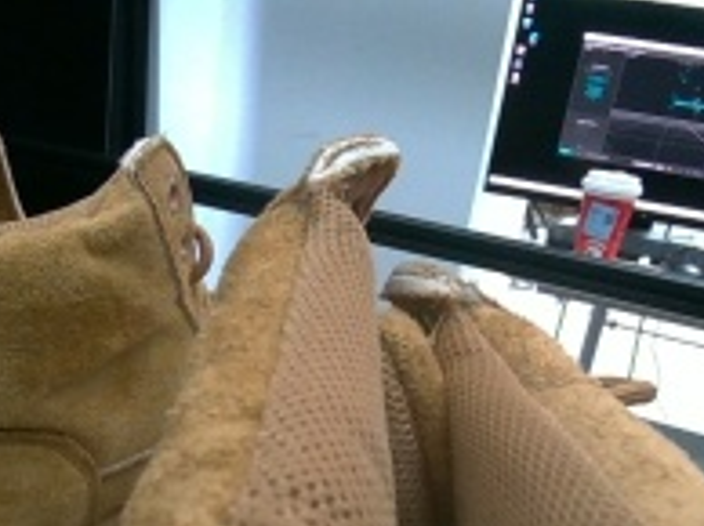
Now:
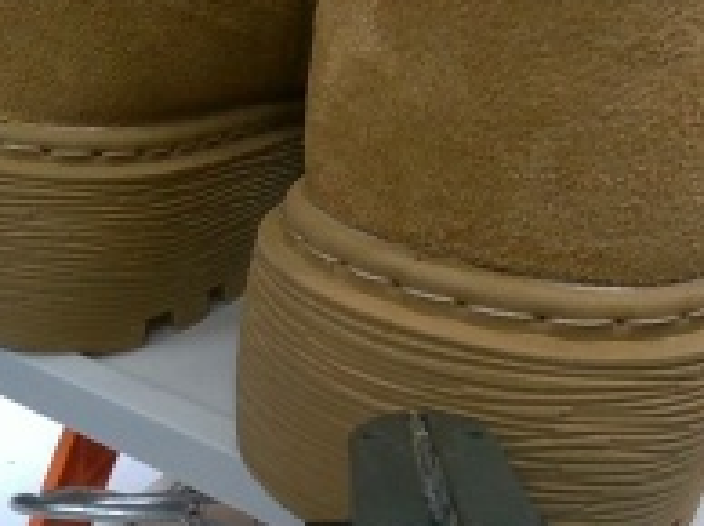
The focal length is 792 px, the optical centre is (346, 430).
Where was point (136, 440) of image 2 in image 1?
out of view
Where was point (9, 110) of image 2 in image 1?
out of view
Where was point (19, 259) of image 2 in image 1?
out of view
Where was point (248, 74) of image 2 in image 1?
out of view
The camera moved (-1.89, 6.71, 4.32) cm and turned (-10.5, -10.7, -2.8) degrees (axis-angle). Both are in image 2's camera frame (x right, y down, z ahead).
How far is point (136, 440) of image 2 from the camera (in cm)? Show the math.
Match in image 1: out of view, so can't triangulate
Depth ~ 15.6 cm
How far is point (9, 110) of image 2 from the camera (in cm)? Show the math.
Match in image 1: out of view, so can't triangulate
Depth ~ 14.7 cm
